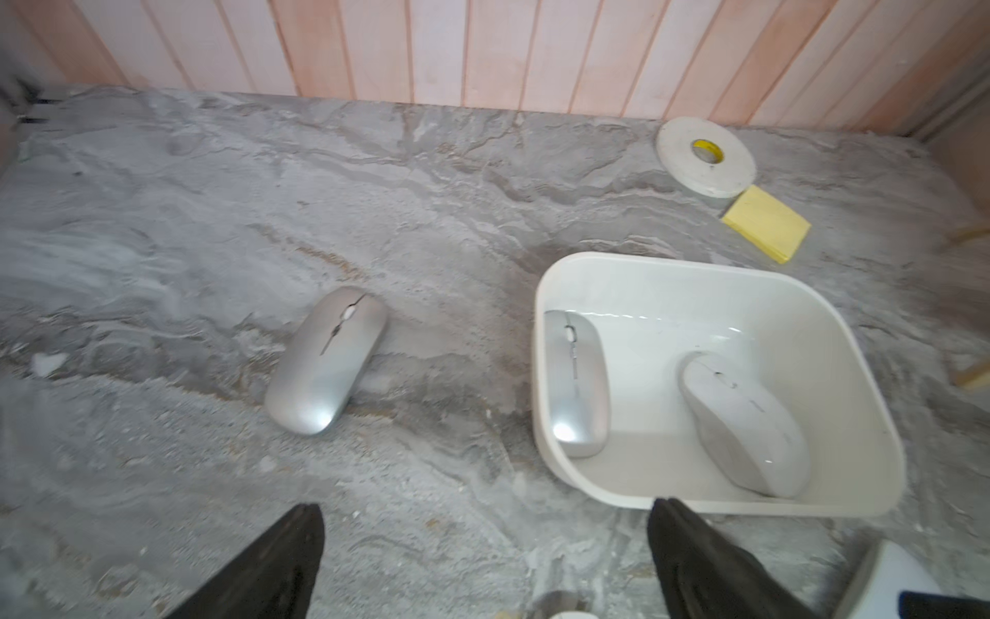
camera-to-silver mouse at x=325, y=359 distance: 9.7 inches
width (the silver mouse at x=325, y=359): 2.2 inches
the plain white mouse at x=751, y=435 depth (from camera): 9.9 inches
